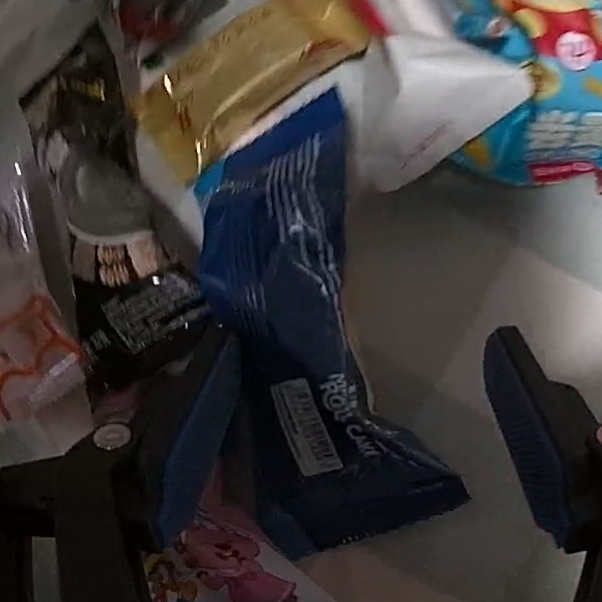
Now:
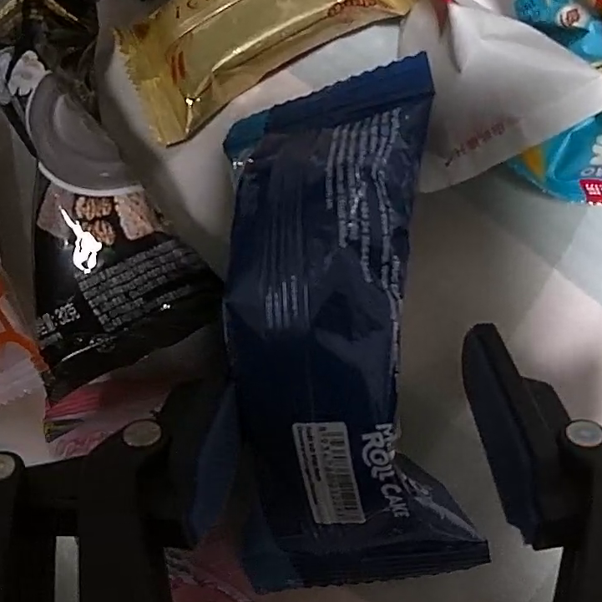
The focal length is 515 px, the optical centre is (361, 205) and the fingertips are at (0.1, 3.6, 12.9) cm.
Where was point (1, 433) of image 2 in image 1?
[53, 429]
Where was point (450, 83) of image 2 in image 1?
[392, 101]
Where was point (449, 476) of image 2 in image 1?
[435, 436]
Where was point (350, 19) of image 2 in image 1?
[320, 60]
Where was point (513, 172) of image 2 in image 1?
[459, 165]
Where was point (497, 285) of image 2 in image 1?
[463, 265]
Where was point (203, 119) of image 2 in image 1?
[211, 158]
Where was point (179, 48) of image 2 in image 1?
[184, 105]
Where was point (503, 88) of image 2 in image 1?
[436, 97]
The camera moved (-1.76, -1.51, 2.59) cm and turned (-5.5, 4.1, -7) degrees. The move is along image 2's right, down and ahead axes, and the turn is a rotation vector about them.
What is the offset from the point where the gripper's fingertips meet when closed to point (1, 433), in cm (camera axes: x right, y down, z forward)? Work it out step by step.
In image 1: (53, 429)
Lens distortion: too large to triangulate
Depth: about 11.0 cm
Right of the camera: about -10.4 cm
Down from the camera: about 6.6 cm
Offset = (right, down, depth) - fingertips = (-10.4, 6.6, 11.0) - (0.1, 3.6, 12.9) = (-10.5, 3.0, -1.9) cm
Would closing now pinch that exact spot? no
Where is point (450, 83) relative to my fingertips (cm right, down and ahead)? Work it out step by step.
In image 1: (392, 101)
Lens distortion: small
Corrected for the turn = (392, 101) rotated by (5.5, -4.1, 7) degrees = (371, 51)
Parallax in x = 371 - 450 = -79 px
Pixels from centre = 371 - 361 = 10 px
Depth = (focal length * move right - pixels from centre * move ahead) / parallax = (515 * (-1.76) - 10 * 2.59) / (-79) = (-906.4 - 25.9) / (-79) = -932.3 / (-79) = 11.8 cm
Right of the camera = (x - centre x) * depth / focal length = (450 - 361) * 11.8 / 515 = 2.0 cm
Down from the camera = (y - centre y) * depth / focal length = (83 - 205) * 11.8 / 515 = -2.8 cm
Offset = (right, down, depth) - fingertips = (2.0, -2.8, 11.8) - (0.1, 3.6, 12.9) = (1.9, -6.4, -1.1) cm
Would closing now pinch that exact spot? no
